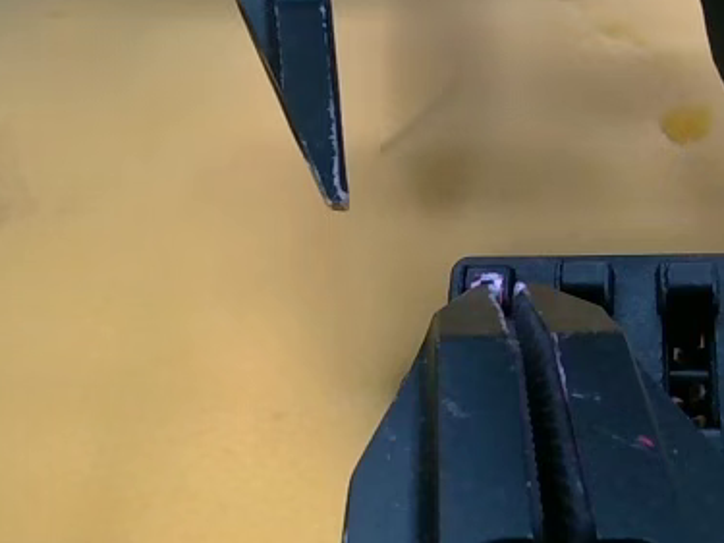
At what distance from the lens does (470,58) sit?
17.7 centimetres

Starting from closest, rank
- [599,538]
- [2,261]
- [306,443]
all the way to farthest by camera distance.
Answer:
[599,538], [306,443], [2,261]

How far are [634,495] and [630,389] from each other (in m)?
0.011

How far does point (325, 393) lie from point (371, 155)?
0.184 feet

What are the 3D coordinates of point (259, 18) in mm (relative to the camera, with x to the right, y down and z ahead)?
(-16, -40, 118)

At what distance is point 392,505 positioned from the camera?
64 millimetres

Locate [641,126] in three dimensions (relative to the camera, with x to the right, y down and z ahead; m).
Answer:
(0.062, -0.032, 0.159)

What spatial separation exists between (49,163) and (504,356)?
136mm

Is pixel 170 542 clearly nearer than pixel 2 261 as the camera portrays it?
Yes

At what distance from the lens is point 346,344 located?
0.138 metres

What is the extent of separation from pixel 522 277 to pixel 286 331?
4.7 centimetres

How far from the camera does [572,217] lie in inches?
5.81

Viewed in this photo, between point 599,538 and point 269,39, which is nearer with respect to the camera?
point 599,538

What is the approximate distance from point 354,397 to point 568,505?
2.89 inches

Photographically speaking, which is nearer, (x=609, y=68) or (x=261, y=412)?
(x=261, y=412)

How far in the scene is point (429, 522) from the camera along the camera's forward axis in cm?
6.1

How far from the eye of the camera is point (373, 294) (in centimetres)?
14.3

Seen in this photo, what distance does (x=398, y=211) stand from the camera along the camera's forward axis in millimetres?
154

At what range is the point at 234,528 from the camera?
122 mm

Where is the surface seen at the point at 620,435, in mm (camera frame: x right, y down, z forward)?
(22, 14, 64)

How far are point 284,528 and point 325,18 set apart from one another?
0.265 feet

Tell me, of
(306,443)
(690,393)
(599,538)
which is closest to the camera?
(599,538)

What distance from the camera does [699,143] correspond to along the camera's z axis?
0.505 feet
